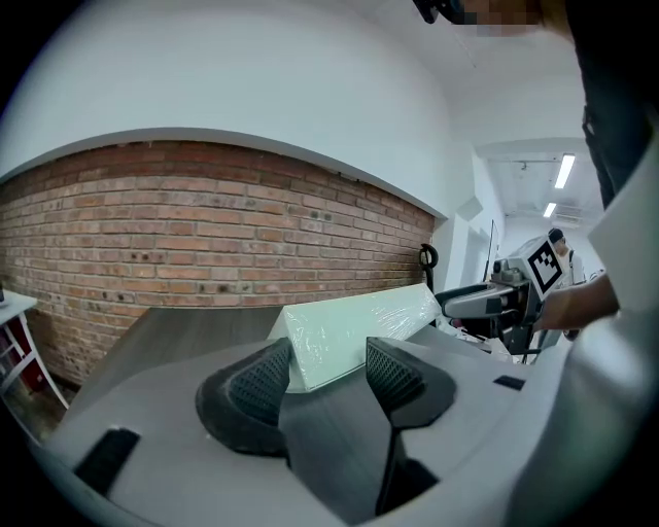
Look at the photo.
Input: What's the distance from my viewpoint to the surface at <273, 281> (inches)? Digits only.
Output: 26.9
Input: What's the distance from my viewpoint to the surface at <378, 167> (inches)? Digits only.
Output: 26.9
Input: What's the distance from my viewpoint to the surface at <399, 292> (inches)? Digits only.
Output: 6.0
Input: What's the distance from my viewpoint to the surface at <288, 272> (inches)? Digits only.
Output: 28.0
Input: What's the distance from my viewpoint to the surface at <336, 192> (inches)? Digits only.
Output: 29.8
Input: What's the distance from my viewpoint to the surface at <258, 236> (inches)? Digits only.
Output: 24.5
